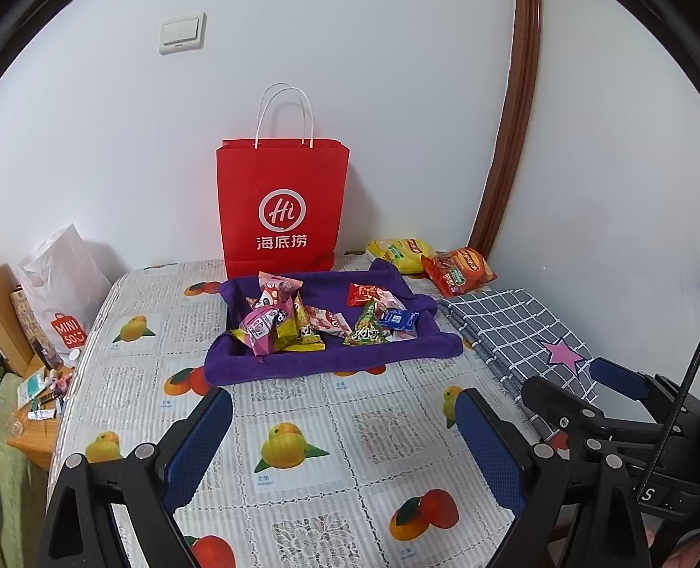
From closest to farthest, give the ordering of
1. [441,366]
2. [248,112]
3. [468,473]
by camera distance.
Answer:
[468,473]
[441,366]
[248,112]

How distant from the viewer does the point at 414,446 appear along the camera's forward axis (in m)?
0.302

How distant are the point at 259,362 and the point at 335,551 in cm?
24.8

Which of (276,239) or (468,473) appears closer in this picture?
(468,473)

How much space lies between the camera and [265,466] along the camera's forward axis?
25.9cm

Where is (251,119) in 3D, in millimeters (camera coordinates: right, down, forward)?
(-191, -329, 479)

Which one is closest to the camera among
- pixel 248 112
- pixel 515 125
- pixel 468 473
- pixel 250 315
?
pixel 468 473

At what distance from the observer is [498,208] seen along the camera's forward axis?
2.430 feet

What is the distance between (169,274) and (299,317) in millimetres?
362

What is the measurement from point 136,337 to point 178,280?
181mm

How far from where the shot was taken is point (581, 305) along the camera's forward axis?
52.6cm

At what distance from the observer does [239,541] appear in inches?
7.04

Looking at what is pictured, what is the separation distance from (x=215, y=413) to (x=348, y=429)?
0.271m

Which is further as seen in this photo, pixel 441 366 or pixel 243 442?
pixel 441 366

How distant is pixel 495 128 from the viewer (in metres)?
0.639

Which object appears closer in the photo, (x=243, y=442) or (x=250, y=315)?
(x=243, y=442)

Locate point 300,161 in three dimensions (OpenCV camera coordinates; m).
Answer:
(-0.081, -0.206, 0.449)

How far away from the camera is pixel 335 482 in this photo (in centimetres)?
25.5

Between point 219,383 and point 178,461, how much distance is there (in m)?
0.320

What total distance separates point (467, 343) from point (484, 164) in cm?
52.7

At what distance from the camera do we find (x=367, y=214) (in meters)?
0.692

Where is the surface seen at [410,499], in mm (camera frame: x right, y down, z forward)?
(68, 232, 243)

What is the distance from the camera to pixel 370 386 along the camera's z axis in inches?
15.03
